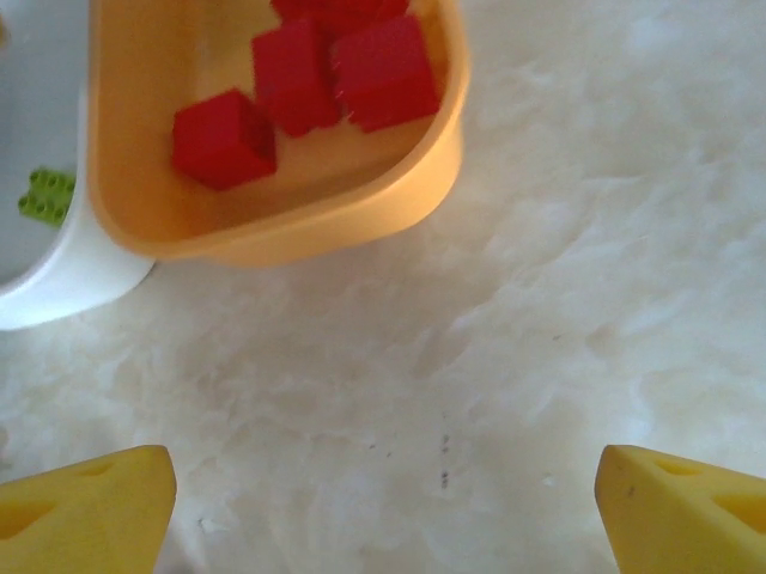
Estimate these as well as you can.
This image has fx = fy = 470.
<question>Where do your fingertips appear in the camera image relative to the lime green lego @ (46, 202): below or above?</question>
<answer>below</answer>
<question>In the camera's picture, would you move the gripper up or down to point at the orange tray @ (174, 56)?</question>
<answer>up</answer>
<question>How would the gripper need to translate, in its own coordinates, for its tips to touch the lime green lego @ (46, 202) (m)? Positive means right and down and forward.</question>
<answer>(-0.189, -0.004, 0.190)</answer>
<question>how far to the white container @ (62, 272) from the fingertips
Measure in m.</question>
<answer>0.186</answer>
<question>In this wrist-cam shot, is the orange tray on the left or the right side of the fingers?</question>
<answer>left</answer>
